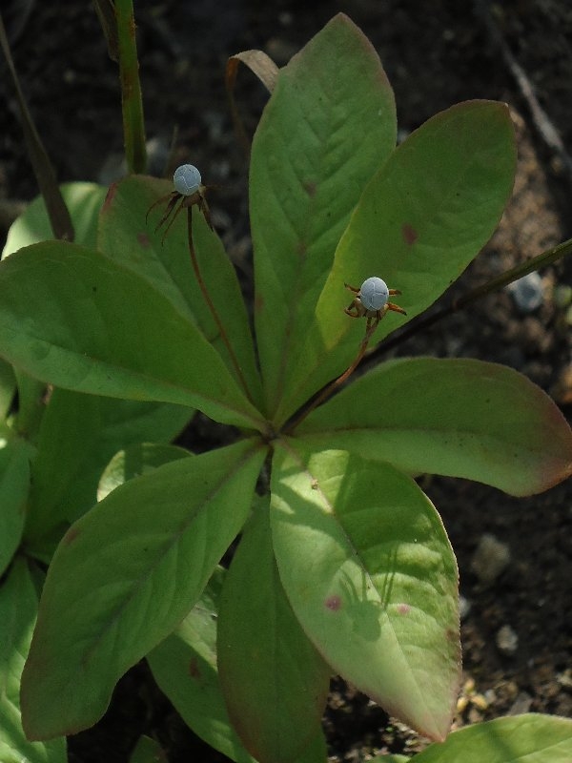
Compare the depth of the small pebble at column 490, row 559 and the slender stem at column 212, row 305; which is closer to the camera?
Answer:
the slender stem
